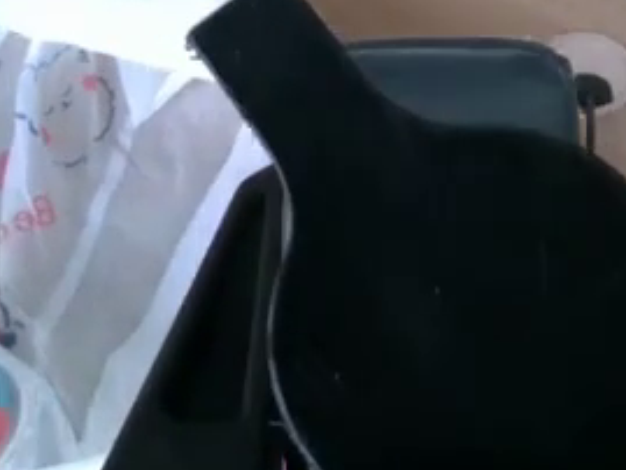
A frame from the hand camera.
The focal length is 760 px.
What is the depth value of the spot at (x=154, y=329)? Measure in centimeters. 38.1 centimeters.
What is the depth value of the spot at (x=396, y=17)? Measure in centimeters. 46.4 centimeters.
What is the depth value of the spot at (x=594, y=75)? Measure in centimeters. 42.4 centimeters.
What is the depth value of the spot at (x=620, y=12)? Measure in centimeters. 44.3 centimeters.
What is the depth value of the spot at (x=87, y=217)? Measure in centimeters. 41.7 centimeters.
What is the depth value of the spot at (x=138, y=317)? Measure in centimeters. 38.7 centimeters.
